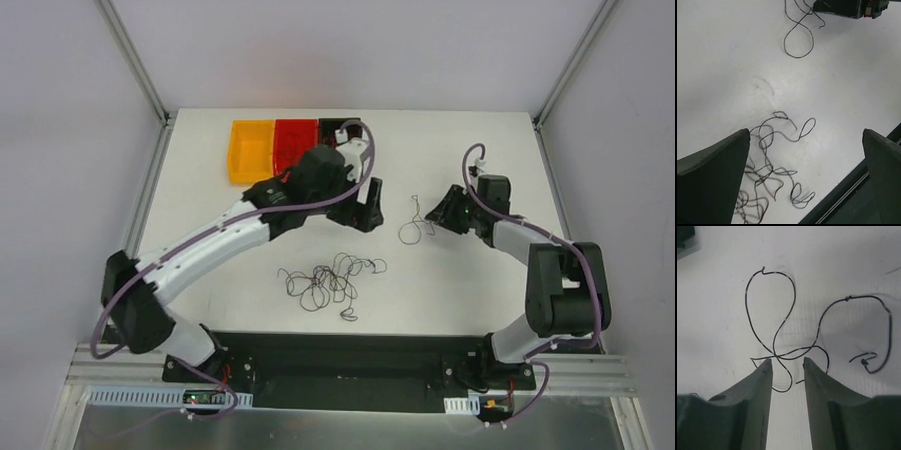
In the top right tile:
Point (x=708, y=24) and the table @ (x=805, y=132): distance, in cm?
roughly 23.4 centimetres
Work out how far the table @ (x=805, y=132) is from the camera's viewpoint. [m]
The depth is 0.377 metres.
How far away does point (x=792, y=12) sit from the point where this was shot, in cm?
I'd say 36.7 centimetres.
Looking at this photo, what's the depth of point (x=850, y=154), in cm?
Around 40.0 centimetres.
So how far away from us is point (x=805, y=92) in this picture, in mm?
It's 375 millimetres away.
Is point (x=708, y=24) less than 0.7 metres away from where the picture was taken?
yes
